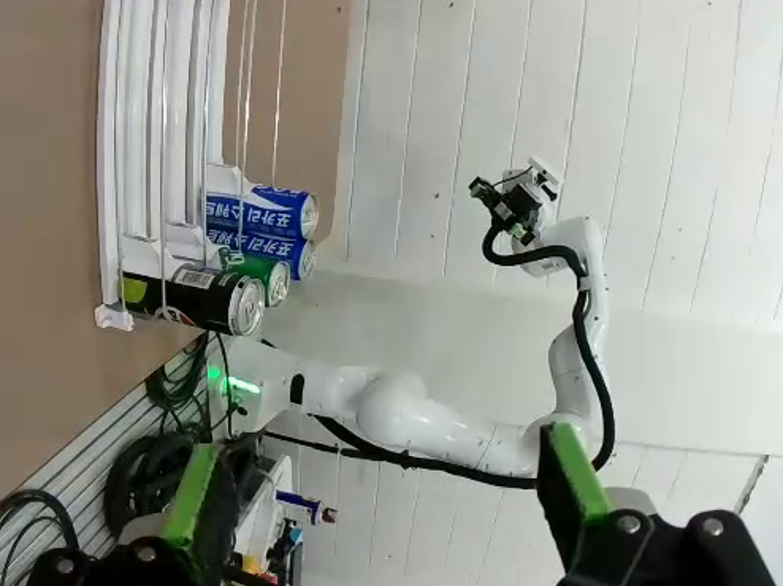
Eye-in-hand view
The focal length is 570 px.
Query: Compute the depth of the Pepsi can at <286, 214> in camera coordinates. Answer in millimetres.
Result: approx. 612 mm
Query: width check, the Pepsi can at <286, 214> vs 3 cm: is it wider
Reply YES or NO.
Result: YES
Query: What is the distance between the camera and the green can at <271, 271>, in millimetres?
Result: approx. 553 mm
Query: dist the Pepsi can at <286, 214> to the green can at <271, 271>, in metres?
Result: approx. 0.085 m
